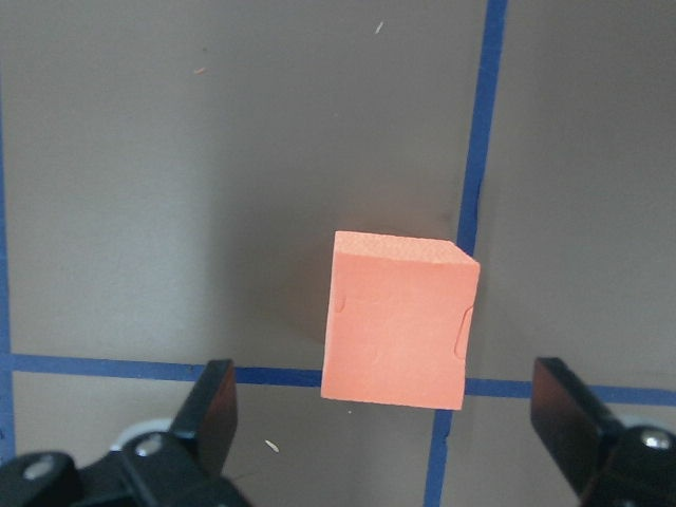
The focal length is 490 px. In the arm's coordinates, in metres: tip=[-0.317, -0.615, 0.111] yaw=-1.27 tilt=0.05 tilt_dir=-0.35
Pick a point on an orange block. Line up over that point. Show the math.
Orange block: at (400, 320)
Where the gripper would land: (374, 330)
Gap right in the picture ≈ 0.011 m
Gap up in the picture ≈ 0.004 m
Picture right, in the arm's axes = (cos(yaw), sin(yaw)) = (cos(-1.27), sin(-1.27)) = (0.296, -0.955)
Picture up, in the arm's axes = (-sin(yaw), cos(yaw)) = (0.955, 0.296)
Move = gap right × picture right + gap up × picture up = 0.011 × (0.296, -0.955) + 0.004 × (0.955, 0.296) = (0.007, -0.009) m
Goal = tip + move = (-0.317, -0.615) + (0.007, -0.009) = (-0.310, -0.624) m
Length of the move = √(0.007² + (-0.009)²) = 0.011 m
Lined up before moving (within 0.02 m)? 0.011 < 0.02, so yes
